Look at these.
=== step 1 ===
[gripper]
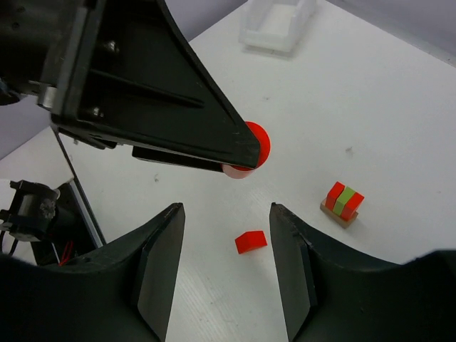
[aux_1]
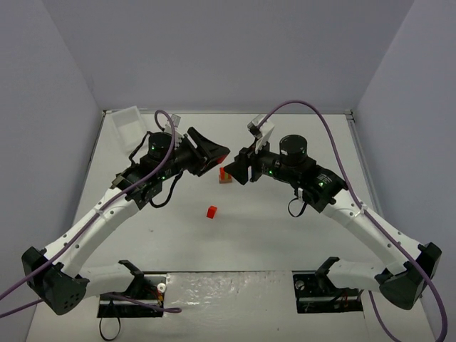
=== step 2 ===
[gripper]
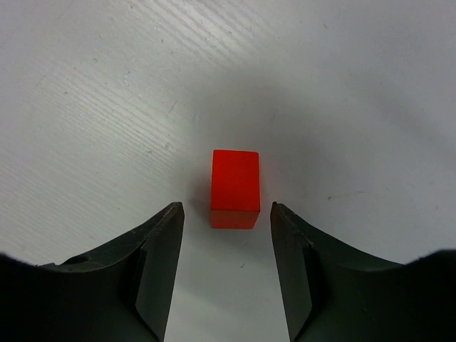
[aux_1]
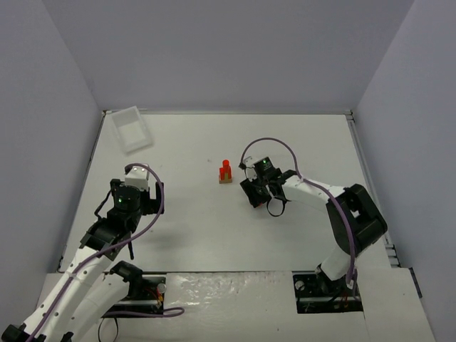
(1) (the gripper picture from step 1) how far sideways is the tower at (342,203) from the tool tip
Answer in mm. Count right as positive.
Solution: +154
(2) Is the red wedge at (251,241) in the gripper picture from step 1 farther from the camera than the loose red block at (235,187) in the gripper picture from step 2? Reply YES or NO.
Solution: YES
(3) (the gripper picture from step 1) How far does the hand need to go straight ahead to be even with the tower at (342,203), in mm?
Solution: 128
